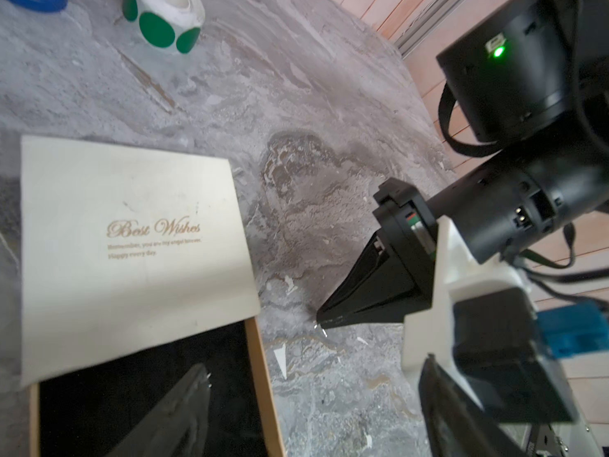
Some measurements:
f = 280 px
To be in line with the drawer-style jewelry box located at (127, 237), the fingertips should slide 82 mm left.
Per the wrist feed, pointing the jaws at the drawer-style jewelry box located at (127, 237) needs a move up.
